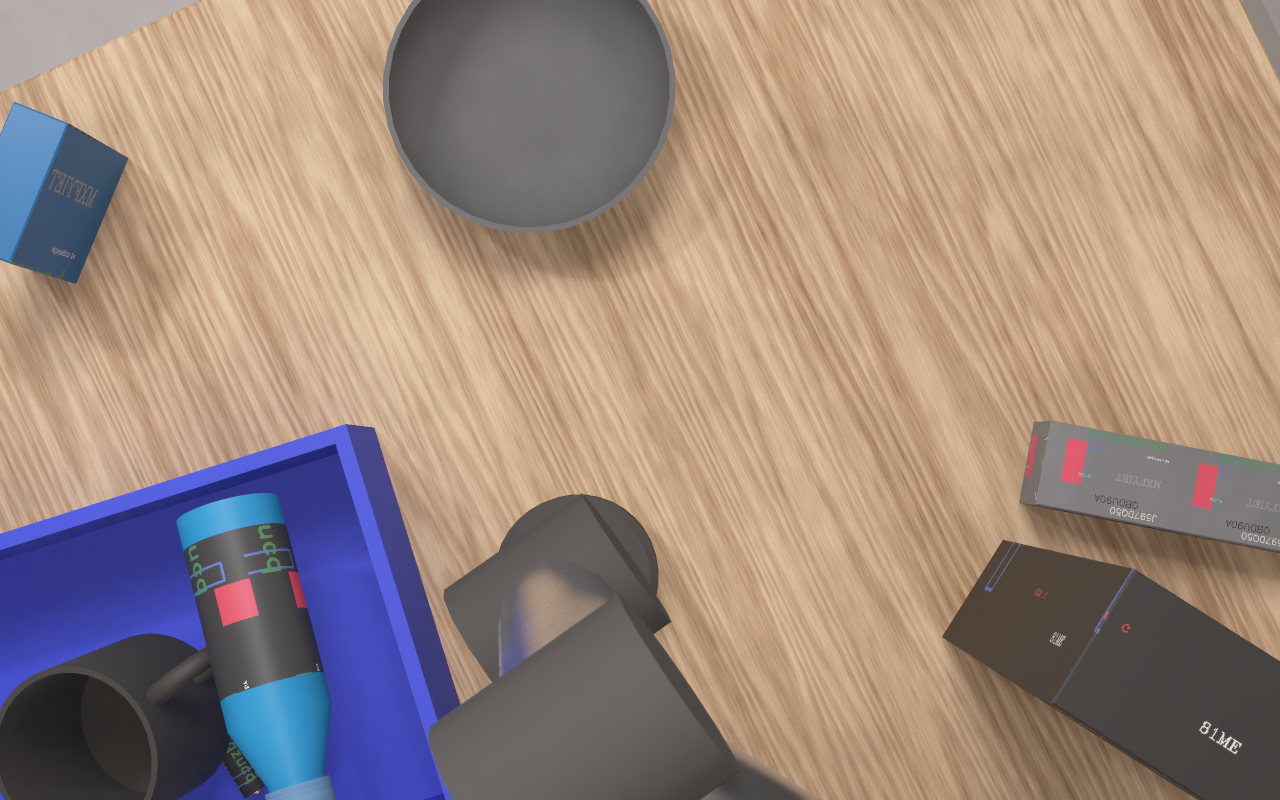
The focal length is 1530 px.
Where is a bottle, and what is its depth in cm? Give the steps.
Position in the image: (260, 641)
Edges: (211, 666), (315, 640)
Apparent span = sqrt((315 - 211)**2 + (666 - 640)**2) = 107 px
True span ~ 4.7 cm
Distance = focal length * true span / apparent span = 1530 * 4.7 / 107 = 67.2 cm
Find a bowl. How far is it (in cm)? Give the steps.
Position in the image: (529, 105)
Edges: (386, 116), (671, 116)
Apparent span = 671 - 386 = 285 px
True span ~ 14.4 cm
Distance = focal length * true span / apparent span = 1530 * 14.4 / 285 = 77.3 cm
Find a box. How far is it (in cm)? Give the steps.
Position in the image: (52, 192)
Edges: (15, 264), (72, 126)
Apparent span = sqrt((72 - 15)**2 + (264 - 126)**2) = 149 px
True span ~ 7.2 cm
Distance = focal length * true span / apparent span = 1530 * 7.2 / 149 = 73.9 cm
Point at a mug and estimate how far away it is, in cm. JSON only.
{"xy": [103, 731], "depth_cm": 79.0}
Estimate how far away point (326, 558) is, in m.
0.800
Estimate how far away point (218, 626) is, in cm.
69.6
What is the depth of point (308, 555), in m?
0.800
